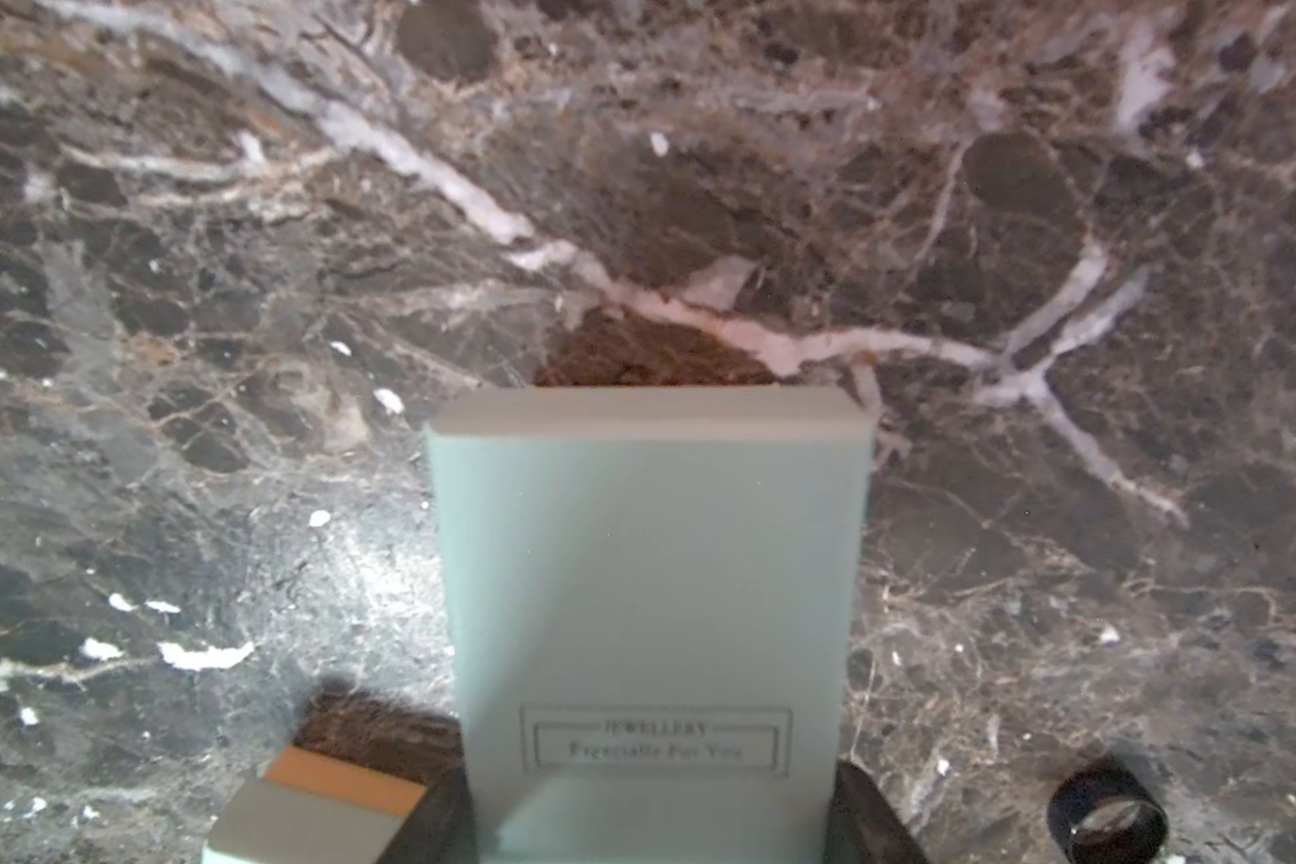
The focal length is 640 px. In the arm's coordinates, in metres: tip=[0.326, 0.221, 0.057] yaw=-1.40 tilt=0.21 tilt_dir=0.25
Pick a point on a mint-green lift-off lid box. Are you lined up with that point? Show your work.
Mint-green lift-off lid box: at (647, 520)
Going straight down, the gripper lands at: (645, 802)
Offset right in the image ~ 0.000 m
Offset up in the image ~ 0.046 m
Image right, in the arm's axes = (cos(yaw), sin(yaw)) = (cos(-1.40), sin(-1.40)) = (0.170, -0.985)
Image up, in the arm's axes = (-sin(yaw), cos(yaw)) = (0.985, 0.170)
Move = offset right * image right + offset up * image up = 0.000 * (0.170, -0.985) + 0.046 * (0.985, 0.170) = (0.045, 0.008) m
New position = tip + move = (0.326, 0.221) + (0.045, 0.008) = (0.371, 0.229) m
Length of the move = sqrt(0.045**2 + 0.008**2) = 0.046 m
Lined up (within 0.02 m)? 0.046 >= 0.02, so no
